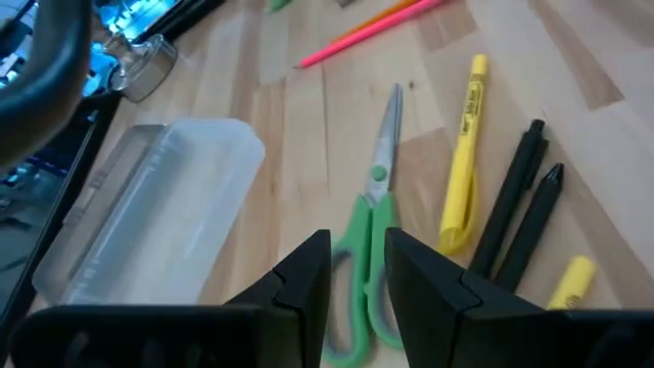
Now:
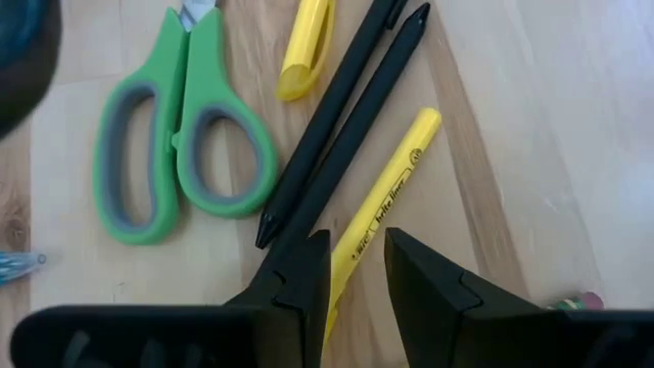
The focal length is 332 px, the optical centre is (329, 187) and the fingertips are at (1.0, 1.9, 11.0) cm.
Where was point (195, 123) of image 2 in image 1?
[379, 275]
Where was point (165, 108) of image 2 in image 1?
[358, 265]
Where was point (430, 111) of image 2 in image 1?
[581, 259]
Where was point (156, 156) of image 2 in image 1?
[353, 301]
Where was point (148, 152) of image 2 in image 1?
[348, 298]
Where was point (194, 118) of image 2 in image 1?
[378, 271]
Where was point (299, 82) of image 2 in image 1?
[455, 240]
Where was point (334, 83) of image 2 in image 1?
[485, 237]
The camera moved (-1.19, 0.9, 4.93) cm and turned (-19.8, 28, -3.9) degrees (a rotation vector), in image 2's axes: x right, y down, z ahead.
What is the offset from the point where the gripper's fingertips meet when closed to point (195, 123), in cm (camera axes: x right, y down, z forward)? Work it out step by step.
Same point in image 1: (379, 275)
Lens distortion: small
Corrected for the turn = (379, 275) rotated by (19.8, -28, 3.9) degrees = (209, 155)
Disparity in y = 155 − 123 = 32 px
Pixels from centre = 155 − 187 = -32 px
Depth = (focal length × move down − pixels from centre × move ahead) / disparity = (332 × 0.9 − (-32) × 4.93) / 32 = (298.8 − (-157.76)) / 32 = 456.56 / 32 = 14.3 cm
Right of the camera = (x − centre x) × depth / focal length = (195 − 329) × 14.3 / 332 = -5.8 cm
Down from the camera = (y − centre y) × depth / focal length = (123 − 187) × 14.3 / 332 = -2.8 cm
Offset = (right, down, depth) − fingertips = (-5.8, -2.8, 14.3) − (1.0, 1.9, 11.0) = (-6.8, -4.7, 3.3) cm
Between the fingers? no
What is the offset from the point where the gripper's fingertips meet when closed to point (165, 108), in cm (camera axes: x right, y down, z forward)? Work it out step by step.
Same point in image 1: (358, 265)
Lens distortion: small
Corrected for the turn = (358, 265) rotated by (19.8, -28, 3.9) degrees = (186, 144)
Disparity in y = 144 − 108 = 36 px
Pixels from centre = 144 − 187 = -43 px
Depth = (focal length × move down − pixels from centre × move ahead) / disparity = (332 × 0.9 − (-43) × 4.93) / 36 = (298.8 − (-211.99)) / 36 = 510.79 / 36 = 14.2 cm
Right of the camera = (x − centre x) × depth / focal length = (165 − 329) × 14.2 / 332 = -7.0 cm
Down from the camera = (y − centre y) × depth / focal length = (108 − 187) × 14.2 / 332 = -3.4 cm
Offset = (right, down, depth) − fingertips = (-7.0, -3.4, 14.2) − (1.0, 1.9, 11.0) = (-8.0, -5.3, 3.2) cm
Between the fingers? no
